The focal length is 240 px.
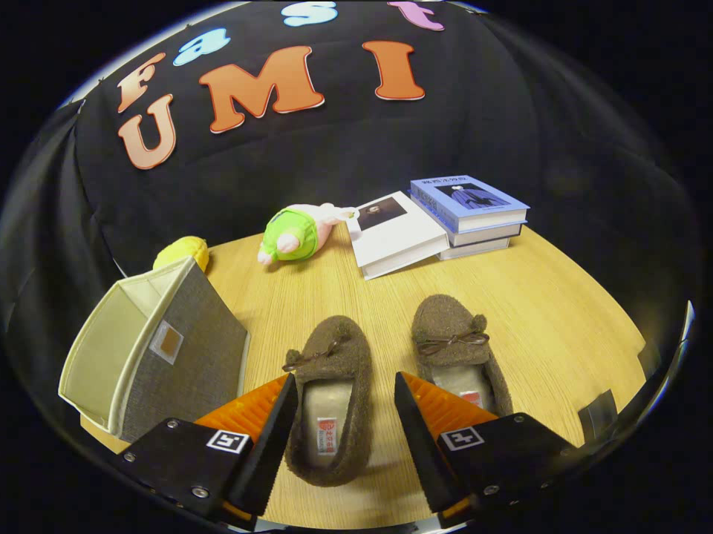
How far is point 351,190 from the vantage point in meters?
0.732

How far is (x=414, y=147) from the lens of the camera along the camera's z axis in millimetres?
661

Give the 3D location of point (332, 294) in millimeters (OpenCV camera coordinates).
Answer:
(-40, 52, 401)

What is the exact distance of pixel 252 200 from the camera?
0.710 m

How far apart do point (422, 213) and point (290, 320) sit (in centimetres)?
33.5

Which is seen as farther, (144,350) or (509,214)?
(509,214)

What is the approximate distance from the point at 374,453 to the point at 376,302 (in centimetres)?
24.4

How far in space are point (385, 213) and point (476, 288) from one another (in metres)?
0.276

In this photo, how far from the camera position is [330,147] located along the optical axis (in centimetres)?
64.3

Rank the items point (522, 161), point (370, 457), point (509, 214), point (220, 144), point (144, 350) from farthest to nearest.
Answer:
point (522, 161) → point (220, 144) → point (509, 214) → point (370, 457) → point (144, 350)

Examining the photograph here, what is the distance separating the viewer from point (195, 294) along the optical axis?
234 mm

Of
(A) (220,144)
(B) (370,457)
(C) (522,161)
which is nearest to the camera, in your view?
(B) (370,457)

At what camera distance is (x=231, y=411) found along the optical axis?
82 millimetres

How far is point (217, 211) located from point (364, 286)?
0.625 meters

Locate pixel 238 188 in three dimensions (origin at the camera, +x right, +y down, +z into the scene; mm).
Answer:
(-375, -293, 678)

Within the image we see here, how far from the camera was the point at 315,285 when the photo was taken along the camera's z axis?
17.08 inches

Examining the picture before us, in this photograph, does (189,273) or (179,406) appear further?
(189,273)

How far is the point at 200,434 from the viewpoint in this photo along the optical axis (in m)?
0.052

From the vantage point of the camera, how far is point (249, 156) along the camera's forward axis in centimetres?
62.3

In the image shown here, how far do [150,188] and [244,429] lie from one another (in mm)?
975

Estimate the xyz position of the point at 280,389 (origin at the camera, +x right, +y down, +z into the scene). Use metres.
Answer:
(-0.041, 0.076, 0.111)

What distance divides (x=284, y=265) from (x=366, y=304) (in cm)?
24.7

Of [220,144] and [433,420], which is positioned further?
[220,144]
